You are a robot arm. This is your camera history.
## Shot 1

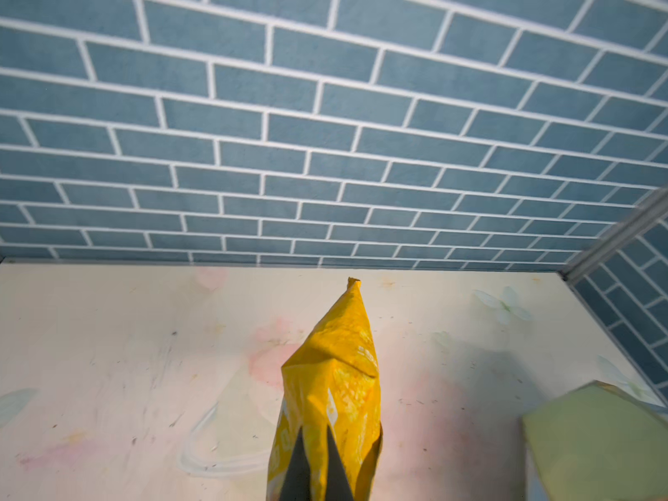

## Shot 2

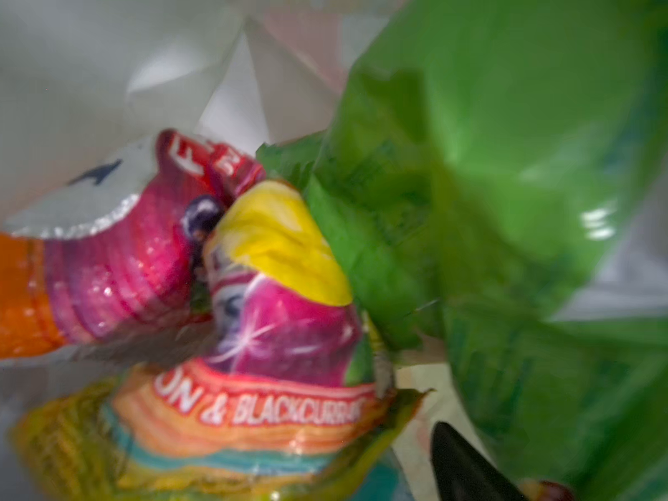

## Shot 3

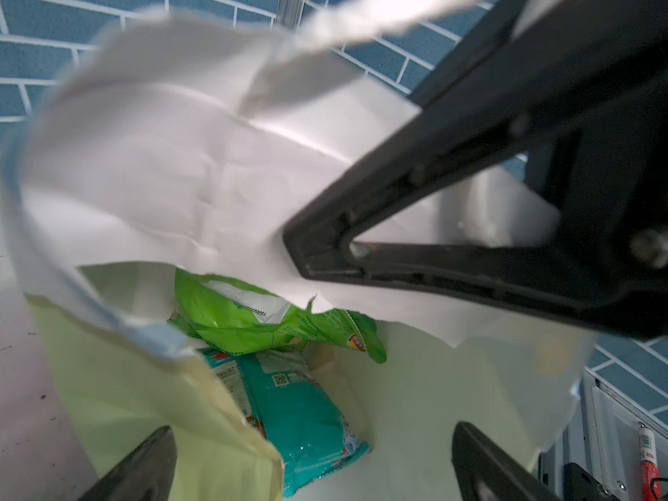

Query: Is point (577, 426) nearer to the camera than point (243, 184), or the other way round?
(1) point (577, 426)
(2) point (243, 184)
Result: (2)
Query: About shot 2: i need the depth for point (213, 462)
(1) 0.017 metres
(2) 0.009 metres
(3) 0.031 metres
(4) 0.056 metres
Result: (4)
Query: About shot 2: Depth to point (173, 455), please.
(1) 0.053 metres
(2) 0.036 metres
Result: (1)
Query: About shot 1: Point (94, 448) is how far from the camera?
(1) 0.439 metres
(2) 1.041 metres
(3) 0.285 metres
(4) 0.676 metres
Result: (3)
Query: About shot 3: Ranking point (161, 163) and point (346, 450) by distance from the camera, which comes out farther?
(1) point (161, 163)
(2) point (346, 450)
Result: (2)
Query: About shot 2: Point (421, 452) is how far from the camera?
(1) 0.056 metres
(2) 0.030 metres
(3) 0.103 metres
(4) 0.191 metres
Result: (4)
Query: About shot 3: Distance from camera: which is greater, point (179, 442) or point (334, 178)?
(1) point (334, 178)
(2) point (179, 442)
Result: (2)
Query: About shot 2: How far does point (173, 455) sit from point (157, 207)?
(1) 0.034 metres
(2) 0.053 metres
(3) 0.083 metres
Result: (2)
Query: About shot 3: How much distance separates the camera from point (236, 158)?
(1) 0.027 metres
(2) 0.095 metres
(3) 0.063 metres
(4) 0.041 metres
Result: (3)
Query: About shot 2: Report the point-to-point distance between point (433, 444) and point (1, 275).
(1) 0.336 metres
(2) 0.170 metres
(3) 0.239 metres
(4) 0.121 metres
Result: (4)
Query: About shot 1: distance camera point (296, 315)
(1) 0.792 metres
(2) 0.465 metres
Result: (2)
